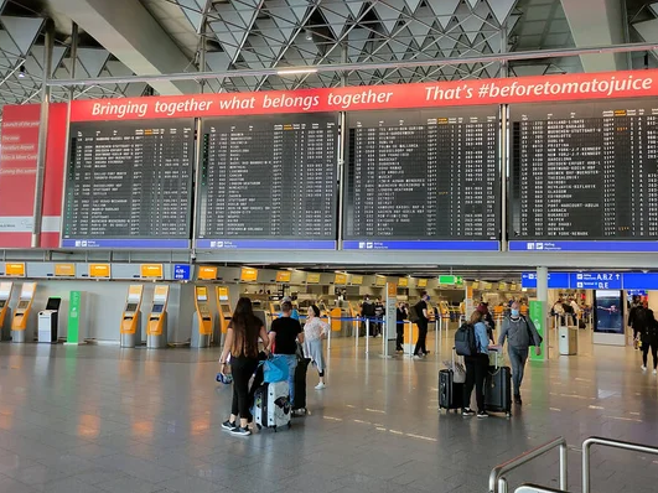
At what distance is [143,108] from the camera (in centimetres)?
1009

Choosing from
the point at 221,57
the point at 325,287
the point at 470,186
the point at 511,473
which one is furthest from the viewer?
the point at 325,287

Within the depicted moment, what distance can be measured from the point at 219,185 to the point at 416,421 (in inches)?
198

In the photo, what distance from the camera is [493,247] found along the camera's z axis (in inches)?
335

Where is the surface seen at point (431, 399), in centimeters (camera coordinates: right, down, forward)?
(151, 224, 856)

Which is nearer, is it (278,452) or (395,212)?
(278,452)

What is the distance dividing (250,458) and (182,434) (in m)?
1.22

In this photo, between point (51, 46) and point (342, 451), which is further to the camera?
point (51, 46)

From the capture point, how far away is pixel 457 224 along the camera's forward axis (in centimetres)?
869

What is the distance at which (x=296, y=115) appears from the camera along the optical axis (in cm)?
950

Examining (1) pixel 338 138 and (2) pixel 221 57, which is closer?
(1) pixel 338 138

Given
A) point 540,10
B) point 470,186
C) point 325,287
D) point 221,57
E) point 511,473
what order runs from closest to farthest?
point 511,473 → point 470,186 → point 540,10 → point 221,57 → point 325,287

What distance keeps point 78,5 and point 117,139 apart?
9.83 ft

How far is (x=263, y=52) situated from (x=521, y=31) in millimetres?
6859

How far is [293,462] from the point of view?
5168 mm

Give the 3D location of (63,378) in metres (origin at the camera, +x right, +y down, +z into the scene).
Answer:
(-4.42, 2.20, 9.83)

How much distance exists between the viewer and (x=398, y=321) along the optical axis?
16.4 meters

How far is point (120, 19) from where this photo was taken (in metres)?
12.5

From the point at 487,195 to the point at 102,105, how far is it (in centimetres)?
678

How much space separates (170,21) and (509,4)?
8189 millimetres

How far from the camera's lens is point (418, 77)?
18088 mm

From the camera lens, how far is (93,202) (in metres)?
10.2

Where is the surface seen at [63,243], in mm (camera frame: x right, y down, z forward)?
(-4659, -56, 10311)
